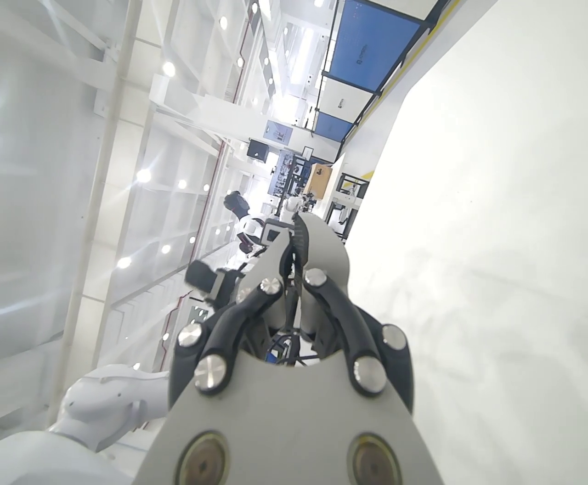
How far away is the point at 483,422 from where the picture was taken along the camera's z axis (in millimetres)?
153

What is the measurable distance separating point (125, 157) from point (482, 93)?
4.041m

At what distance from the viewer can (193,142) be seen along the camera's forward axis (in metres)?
4.489

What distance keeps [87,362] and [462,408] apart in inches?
194.77

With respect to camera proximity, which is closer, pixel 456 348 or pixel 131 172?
pixel 456 348

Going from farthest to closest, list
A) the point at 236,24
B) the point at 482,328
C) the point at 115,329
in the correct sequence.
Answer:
the point at 236,24
the point at 115,329
the point at 482,328

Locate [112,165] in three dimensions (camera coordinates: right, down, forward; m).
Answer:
(-2.743, -0.971, 3.035)

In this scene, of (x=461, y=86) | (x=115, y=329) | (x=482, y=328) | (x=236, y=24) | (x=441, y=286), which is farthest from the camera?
(x=236, y=24)

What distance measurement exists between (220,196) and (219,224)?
29.95 inches

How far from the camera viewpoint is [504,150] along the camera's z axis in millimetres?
214

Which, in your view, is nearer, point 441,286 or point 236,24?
point 441,286

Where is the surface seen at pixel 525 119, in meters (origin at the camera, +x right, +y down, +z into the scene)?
(0.221, -0.108, 0.201)

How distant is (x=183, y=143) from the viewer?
4.320 meters

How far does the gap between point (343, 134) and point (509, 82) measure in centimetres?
502.6

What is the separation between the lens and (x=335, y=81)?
3362 millimetres

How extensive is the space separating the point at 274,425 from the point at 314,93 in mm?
6032

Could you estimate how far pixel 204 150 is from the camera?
4883mm

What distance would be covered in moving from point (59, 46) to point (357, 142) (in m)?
4.209

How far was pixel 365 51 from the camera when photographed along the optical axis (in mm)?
2711

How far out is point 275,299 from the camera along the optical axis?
8.2cm

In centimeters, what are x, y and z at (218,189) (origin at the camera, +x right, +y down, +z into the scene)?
(-204.0, -108.9, 538.7)

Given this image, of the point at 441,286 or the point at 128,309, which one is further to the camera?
the point at 128,309

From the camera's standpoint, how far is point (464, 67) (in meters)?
0.331
